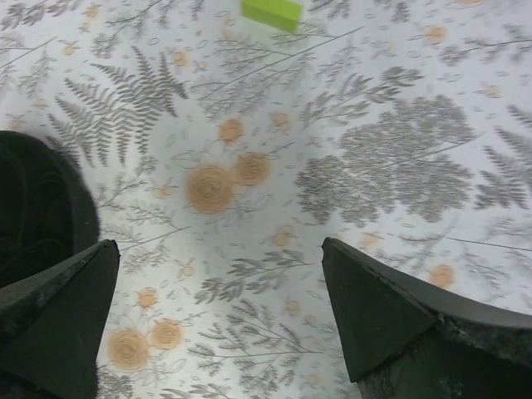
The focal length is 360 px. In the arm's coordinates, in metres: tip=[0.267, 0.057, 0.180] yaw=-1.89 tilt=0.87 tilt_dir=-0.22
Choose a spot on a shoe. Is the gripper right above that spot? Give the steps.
Shoe: pixel (19, 216)
Where the gripper would land: (245, 221)
Error right in the picture: about -0.166 m
Error up in the picture: about 0.007 m
Picture right, in the arm's axes = (cos(yaw), sin(yaw)) = (cos(-1.89), sin(-1.89)) = (-0.314, -0.949)
Picture up, in the arm's axes = (-sin(yaw), cos(yaw)) = (0.949, -0.314)
Move = error right * picture right + error up * picture up = -0.166 * (-0.314, -0.949) + 0.007 * (0.949, -0.314) = (0.059, 0.155) m
Goal = tip + move = (0.267, 0.057) + (0.059, 0.155) = (0.326, 0.212) m
Length of the move = sqrt(0.059^2 + 0.155^2) = 0.166 m
Lined up (within 0.02 m)? 0.166 >= 0.02, so no
